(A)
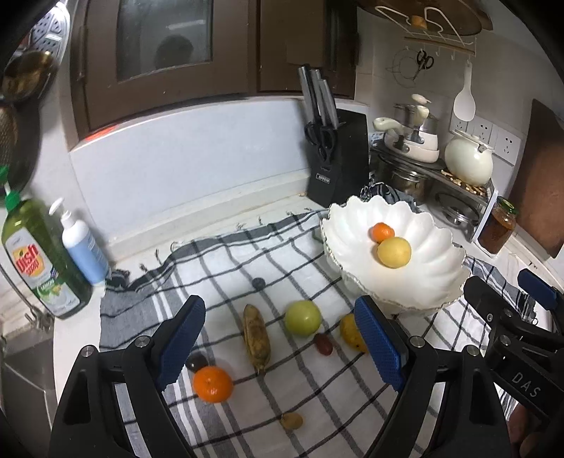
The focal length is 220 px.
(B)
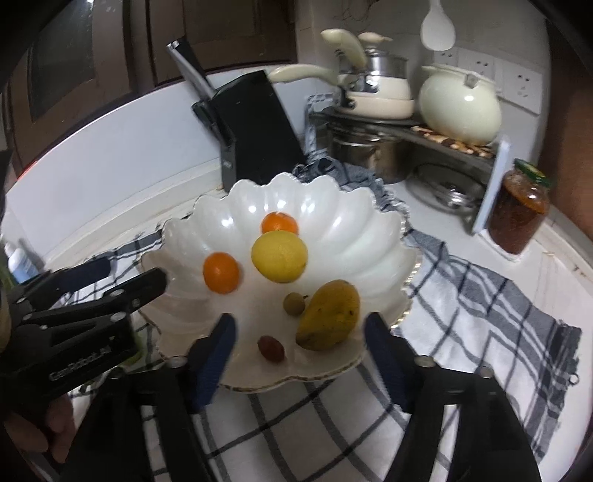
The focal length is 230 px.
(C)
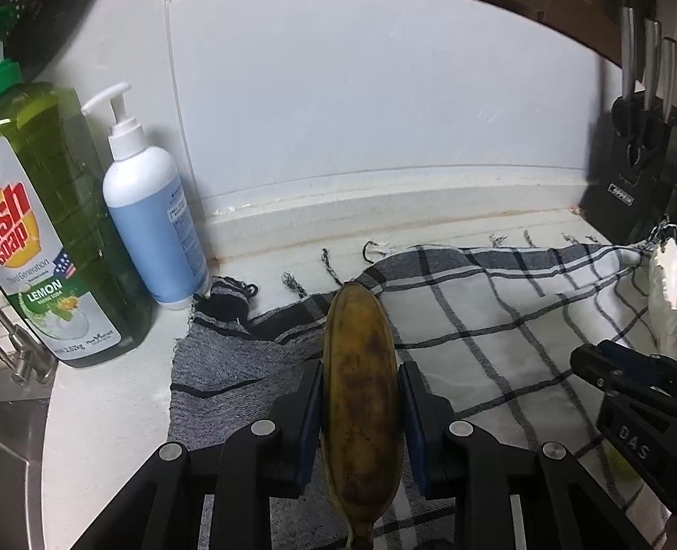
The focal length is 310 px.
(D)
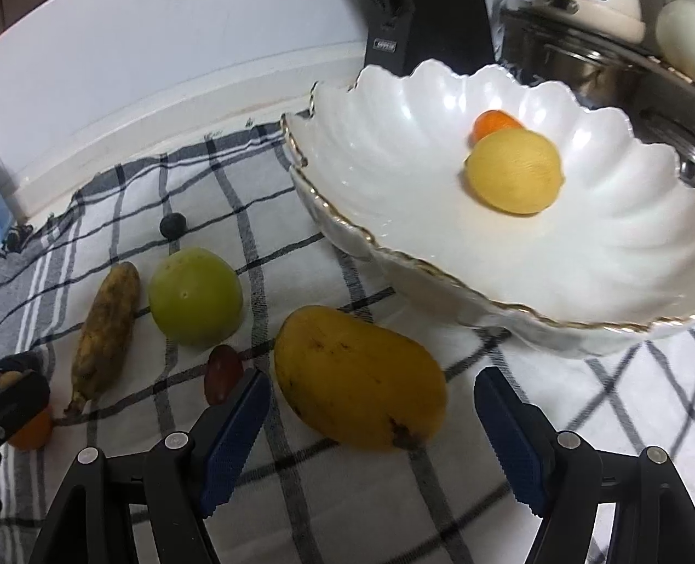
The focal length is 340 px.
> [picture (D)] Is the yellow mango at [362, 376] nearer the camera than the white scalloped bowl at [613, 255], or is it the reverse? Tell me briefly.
The yellow mango, it seems.
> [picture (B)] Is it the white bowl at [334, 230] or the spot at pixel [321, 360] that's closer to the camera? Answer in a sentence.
The spot at pixel [321, 360] is closest.
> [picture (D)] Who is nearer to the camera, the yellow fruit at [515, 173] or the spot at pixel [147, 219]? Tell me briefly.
The yellow fruit at [515, 173], I think.
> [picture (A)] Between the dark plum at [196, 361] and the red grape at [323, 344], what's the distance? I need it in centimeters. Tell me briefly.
16.0 centimeters or so.
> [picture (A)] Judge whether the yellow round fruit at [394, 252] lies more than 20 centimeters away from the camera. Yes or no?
Yes.
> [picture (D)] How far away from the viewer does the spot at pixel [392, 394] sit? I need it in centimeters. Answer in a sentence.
It's 10.6 centimeters away.
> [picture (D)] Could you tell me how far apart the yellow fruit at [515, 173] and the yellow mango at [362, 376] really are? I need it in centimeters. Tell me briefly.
Close to 14.6 centimeters.
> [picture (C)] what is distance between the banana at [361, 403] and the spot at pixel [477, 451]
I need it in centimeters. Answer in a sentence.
The distance is about 4.2 centimeters.
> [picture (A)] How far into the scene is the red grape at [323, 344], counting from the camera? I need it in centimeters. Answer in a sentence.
Its depth is about 24.8 centimeters.
